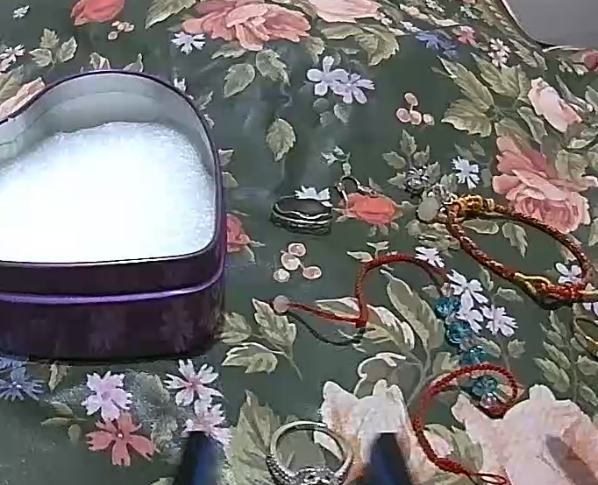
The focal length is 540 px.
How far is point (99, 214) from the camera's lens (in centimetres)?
14.1

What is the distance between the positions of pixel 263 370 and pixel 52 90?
11.8 centimetres

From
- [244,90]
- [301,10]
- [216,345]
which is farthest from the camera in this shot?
[301,10]

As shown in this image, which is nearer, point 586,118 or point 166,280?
point 166,280

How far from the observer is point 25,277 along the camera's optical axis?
113 millimetres

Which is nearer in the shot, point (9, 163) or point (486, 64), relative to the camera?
point (9, 163)

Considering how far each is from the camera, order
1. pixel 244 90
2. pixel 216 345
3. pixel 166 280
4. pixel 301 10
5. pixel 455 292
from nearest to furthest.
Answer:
pixel 166 280
pixel 216 345
pixel 455 292
pixel 244 90
pixel 301 10

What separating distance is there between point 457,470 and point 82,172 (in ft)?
0.45

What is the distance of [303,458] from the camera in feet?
0.41

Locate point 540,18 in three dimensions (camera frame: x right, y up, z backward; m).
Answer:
(0.913, 0.886, -1.802)

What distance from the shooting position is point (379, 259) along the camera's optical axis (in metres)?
0.18

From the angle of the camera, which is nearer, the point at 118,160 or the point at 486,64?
the point at 118,160

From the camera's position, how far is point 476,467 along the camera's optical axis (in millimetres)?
128

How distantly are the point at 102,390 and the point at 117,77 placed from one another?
0.11 metres

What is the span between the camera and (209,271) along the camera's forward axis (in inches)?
5.01

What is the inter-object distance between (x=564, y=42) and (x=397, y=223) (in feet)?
7.05

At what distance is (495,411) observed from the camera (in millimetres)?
143

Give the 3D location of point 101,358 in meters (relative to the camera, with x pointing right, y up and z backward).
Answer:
(-0.052, -0.029, -0.132)

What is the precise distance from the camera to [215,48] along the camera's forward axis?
0.23m

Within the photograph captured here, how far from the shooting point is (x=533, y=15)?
178.9 centimetres

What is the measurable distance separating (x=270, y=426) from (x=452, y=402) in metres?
0.05

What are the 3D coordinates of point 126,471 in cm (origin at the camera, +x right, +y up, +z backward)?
(-3.9, -5.1, -10.9)
